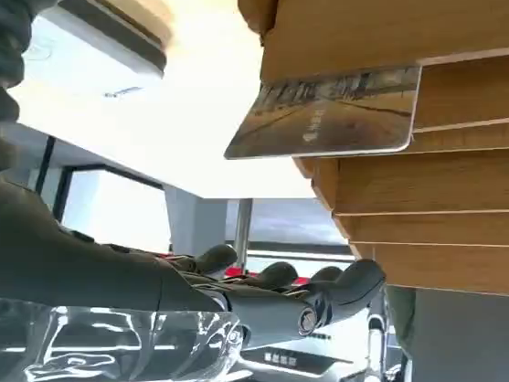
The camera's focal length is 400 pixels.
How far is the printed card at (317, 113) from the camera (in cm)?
12.6
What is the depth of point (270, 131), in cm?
12.1
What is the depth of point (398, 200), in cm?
18.5
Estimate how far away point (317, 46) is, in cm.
13.6
